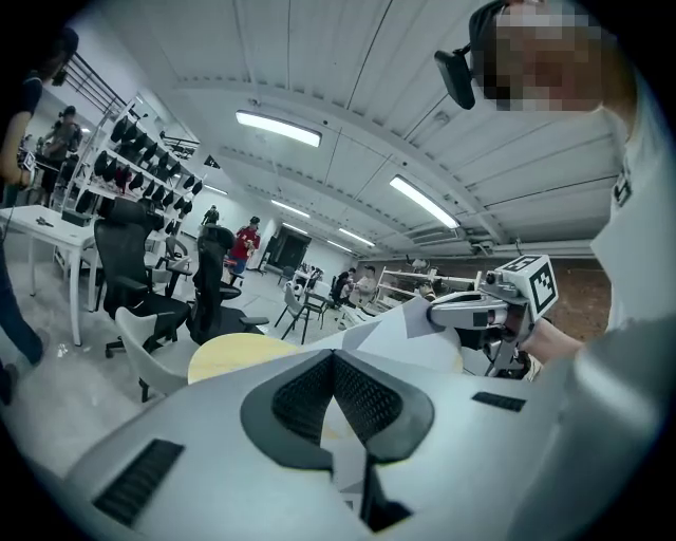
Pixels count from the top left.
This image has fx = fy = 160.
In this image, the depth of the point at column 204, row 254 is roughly 3 ft.
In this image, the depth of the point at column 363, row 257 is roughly 17 ft.
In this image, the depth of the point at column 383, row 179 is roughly 7 ft.
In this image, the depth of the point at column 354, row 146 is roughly 6 ft.
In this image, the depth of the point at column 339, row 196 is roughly 10 ft.
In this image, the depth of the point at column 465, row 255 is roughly 9 ft.
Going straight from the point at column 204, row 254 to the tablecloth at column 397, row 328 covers 4 ft.
